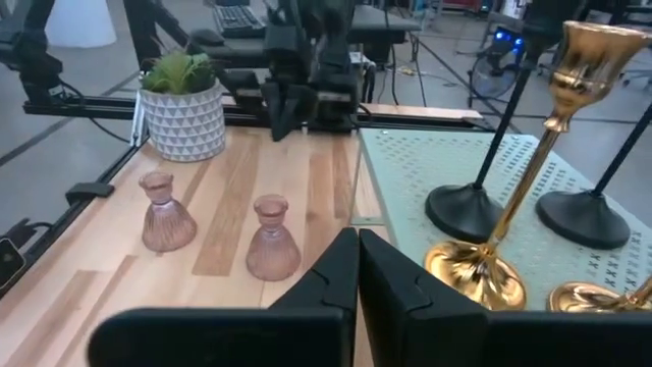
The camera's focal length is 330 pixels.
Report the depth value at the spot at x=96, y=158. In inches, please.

81.5 in.

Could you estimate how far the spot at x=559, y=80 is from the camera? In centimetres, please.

14.7 cm.

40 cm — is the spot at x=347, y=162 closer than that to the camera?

No.

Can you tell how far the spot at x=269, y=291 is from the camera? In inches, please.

15.1 in.

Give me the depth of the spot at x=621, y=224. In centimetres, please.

27.2 cm.

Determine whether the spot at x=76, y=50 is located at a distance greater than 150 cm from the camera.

Yes.

